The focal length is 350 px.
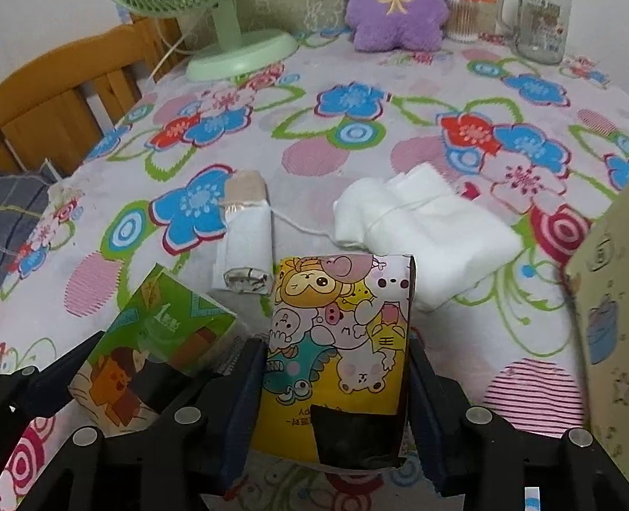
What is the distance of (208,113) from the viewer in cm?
35.8

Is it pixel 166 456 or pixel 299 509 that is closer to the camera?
pixel 166 456

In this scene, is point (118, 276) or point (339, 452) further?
point (118, 276)

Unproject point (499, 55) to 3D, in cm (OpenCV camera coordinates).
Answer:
(24.8, -27.5, 37.8)

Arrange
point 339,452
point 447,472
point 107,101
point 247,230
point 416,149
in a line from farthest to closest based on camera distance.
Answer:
point 107,101 > point 416,149 > point 247,230 > point 339,452 > point 447,472

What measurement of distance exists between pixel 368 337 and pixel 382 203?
98 mm

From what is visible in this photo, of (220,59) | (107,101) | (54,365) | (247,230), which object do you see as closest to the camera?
(54,365)

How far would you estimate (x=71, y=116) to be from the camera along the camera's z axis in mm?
647

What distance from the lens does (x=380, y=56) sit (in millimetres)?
397

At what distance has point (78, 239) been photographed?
26.1cm

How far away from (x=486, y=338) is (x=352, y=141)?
0.616ft

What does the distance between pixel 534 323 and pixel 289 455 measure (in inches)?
5.50

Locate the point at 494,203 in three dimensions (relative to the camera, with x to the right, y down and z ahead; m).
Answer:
(0.119, -0.035, 0.212)

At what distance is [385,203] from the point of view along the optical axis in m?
0.187

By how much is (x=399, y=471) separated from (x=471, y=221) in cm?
12.9

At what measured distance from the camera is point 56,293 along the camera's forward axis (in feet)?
0.741

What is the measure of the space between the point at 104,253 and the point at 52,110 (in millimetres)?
709

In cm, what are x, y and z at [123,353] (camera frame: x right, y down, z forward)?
(-7.5, 3.8, 12.1)

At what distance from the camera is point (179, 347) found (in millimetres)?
119

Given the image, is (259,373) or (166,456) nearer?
(166,456)

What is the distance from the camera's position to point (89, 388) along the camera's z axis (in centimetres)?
11.3

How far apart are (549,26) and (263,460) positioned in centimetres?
54.3

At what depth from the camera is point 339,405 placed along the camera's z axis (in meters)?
0.098
